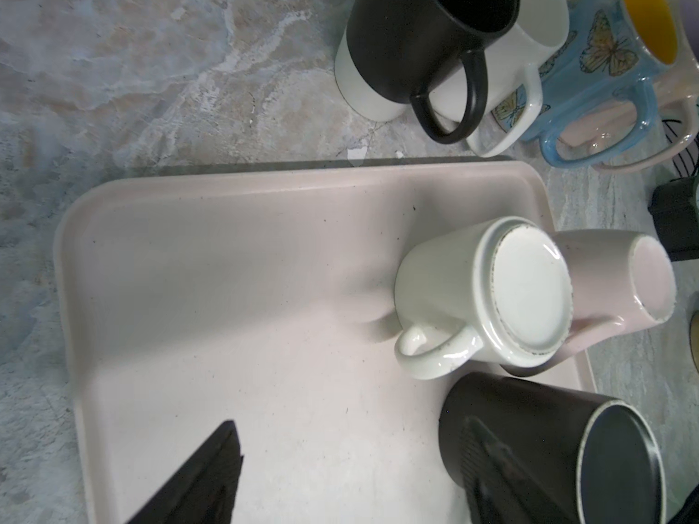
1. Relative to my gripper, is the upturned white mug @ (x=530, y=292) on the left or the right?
Right.
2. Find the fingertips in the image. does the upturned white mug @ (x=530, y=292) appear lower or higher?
Higher.
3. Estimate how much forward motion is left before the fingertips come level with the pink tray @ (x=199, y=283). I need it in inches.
Approximately 3.7 inches.
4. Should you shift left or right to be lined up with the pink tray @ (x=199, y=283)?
Left.
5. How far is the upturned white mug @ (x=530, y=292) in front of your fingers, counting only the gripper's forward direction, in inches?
Approximately 3.4 inches.
